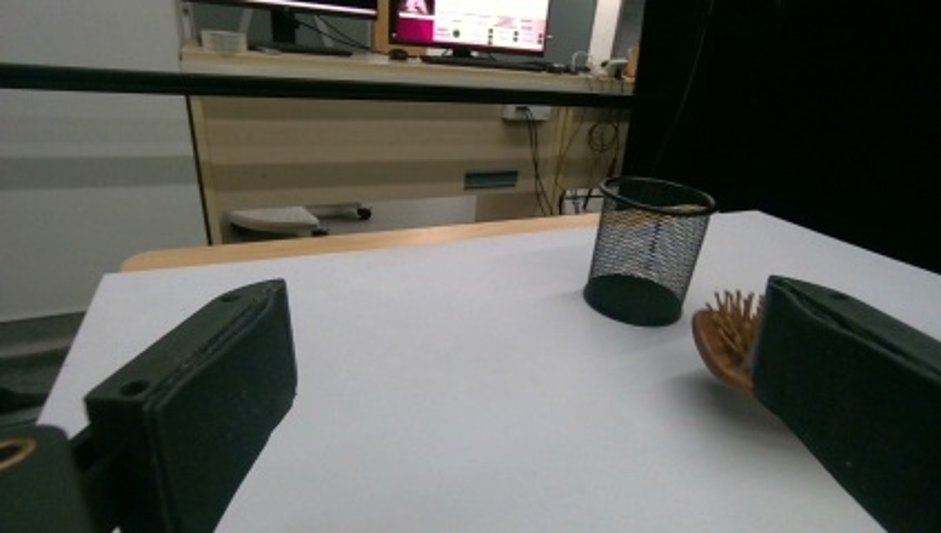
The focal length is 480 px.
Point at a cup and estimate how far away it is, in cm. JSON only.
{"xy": [658, 212], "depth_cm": 33.9}
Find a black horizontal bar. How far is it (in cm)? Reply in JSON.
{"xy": [271, 89], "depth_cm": 102.0}
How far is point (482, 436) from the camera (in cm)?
25.9
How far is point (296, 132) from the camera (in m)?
1.372
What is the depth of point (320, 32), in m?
1.743
